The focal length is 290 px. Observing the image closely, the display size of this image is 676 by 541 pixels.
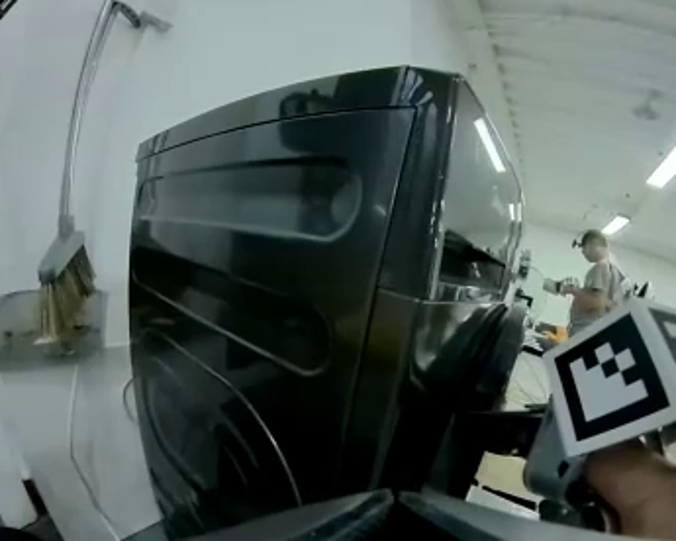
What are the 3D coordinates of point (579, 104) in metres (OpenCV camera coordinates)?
(2.113, -1.702, 2.172)

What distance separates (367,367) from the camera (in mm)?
172

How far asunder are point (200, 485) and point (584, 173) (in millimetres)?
4903

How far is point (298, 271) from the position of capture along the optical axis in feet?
0.684

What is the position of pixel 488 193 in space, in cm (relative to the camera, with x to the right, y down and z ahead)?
(11.0, -6.3, 20.9)

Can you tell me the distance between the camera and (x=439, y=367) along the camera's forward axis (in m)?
0.197

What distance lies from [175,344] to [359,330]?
0.879ft

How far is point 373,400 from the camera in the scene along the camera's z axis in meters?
0.169

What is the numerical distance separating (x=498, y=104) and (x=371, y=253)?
3.388m

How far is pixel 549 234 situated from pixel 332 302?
6511mm

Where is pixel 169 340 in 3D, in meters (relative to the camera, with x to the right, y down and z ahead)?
(-0.212, 0.077, 0.348)

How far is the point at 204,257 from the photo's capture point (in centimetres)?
29.0

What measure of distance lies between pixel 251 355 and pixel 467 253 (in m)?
0.187

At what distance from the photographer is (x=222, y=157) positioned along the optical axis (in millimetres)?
279

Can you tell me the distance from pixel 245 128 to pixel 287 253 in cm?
12.9

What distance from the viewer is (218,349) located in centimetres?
27.4

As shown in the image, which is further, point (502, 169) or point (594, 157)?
point (594, 157)

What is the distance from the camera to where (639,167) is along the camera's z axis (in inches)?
96.42

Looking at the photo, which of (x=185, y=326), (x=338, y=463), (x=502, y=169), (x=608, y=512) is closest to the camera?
(x=608, y=512)

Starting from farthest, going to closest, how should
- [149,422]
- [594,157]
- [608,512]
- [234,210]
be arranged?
[594,157] → [149,422] → [234,210] → [608,512]

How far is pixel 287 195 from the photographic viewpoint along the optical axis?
22.0cm

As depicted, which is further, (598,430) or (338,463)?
(338,463)

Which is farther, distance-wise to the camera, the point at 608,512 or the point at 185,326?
the point at 185,326
